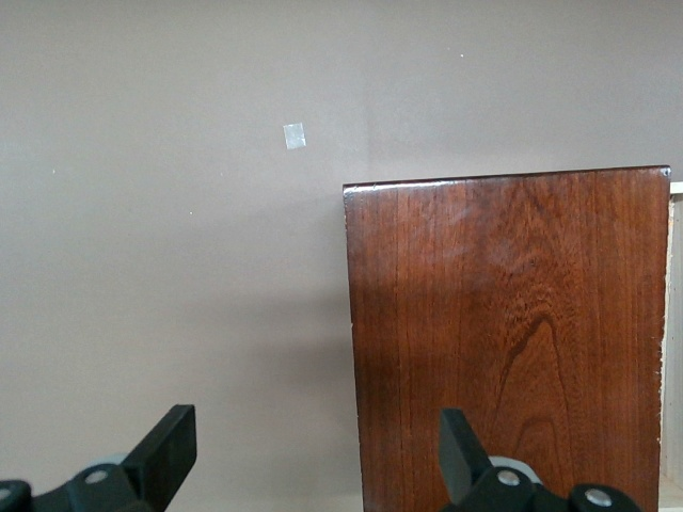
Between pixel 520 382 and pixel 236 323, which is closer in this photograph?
pixel 520 382

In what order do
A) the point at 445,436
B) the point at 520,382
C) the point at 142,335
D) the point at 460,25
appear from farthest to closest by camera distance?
the point at 142,335 → the point at 460,25 → the point at 520,382 → the point at 445,436

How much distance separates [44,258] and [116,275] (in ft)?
0.323

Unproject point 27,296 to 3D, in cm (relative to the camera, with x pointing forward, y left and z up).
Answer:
(54.9, 42.6, -4.7)

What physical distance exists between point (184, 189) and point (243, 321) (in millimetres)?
188

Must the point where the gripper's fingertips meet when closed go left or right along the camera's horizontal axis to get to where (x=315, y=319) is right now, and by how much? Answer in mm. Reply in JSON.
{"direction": "left", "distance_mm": 29}

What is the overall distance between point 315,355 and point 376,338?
23.7 centimetres

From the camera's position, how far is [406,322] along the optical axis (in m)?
0.335

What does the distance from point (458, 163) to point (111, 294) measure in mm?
485

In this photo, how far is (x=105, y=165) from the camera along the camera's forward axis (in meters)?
0.526

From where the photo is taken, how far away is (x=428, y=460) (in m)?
0.352

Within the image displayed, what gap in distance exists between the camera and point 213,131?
0.519 m

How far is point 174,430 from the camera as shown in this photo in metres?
0.133

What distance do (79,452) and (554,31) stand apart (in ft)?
2.758

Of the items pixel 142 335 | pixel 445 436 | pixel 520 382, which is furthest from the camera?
pixel 142 335

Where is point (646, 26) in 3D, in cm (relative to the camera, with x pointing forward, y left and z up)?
(49.8, -36.4, 28.4)

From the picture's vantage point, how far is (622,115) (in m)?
0.511

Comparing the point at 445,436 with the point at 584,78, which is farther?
the point at 584,78

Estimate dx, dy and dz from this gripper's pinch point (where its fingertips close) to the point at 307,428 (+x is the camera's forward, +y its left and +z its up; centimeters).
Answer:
(40.5, 4.1, -16.9)

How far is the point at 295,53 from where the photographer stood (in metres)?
0.506

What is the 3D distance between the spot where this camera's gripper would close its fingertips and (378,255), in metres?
0.180

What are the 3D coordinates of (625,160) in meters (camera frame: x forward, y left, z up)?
(0.518, -0.356, 0.127)

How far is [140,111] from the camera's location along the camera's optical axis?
1.694 feet

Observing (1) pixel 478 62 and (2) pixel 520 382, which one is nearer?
(2) pixel 520 382

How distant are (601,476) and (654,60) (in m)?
0.483

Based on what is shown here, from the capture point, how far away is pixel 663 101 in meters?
0.509

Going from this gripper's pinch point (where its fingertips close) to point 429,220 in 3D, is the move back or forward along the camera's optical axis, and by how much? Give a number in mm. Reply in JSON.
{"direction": "forward", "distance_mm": 160}
